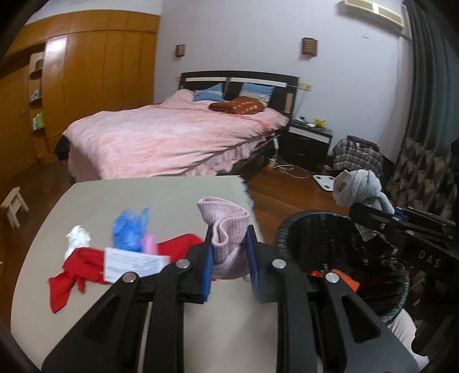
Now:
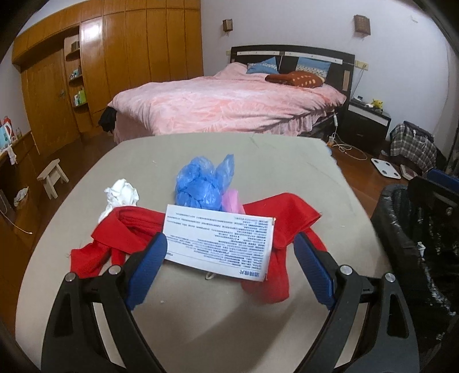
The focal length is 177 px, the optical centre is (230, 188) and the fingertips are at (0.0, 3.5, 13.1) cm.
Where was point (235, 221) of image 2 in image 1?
[142, 258]
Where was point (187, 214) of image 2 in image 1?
[117, 253]
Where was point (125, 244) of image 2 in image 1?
[84, 273]
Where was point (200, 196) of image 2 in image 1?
[126, 240]
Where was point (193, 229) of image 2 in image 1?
[120, 263]
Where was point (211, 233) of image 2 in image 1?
[130, 265]
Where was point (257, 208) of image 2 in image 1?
[167, 246]
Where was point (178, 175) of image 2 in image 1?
[113, 224]
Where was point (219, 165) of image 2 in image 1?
[139, 217]
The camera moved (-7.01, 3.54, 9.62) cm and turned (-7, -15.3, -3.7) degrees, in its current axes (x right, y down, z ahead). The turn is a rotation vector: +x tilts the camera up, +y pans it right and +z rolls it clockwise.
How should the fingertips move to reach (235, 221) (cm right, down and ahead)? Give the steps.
Same point in image 1: (142, 258)
Lens distortion: too large to triangulate
Estimated depth: about 14.4 cm
Right of the camera = (x - centre x) * depth / focal length = (235 - 230) * 14.4 / 177 = 0.4 cm
Down from the camera = (y - centre y) * depth / focal length = (221 - 188) * 14.4 / 177 = 2.7 cm
From the fingertips = (right, down, depth) - fingertips = (0.4, 2.7, 14.4) - (0.0, 3.5, 13.1) = (0.4, -0.8, 1.3) cm
Between the fingers? maybe
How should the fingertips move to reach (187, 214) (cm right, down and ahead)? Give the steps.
Same point in image 1: (117, 253)
Lens distortion: too large to triangulate
Estimated depth: about 15.7 cm
Right of the camera: about -4.0 cm
Down from the camera: about 2.4 cm
From the fingertips = (right, down, depth) - fingertips = (-4.0, 2.4, 15.7) - (0.0, 3.5, 13.1) = (-4.0, -1.1, 2.6) cm
Between the fingers? no
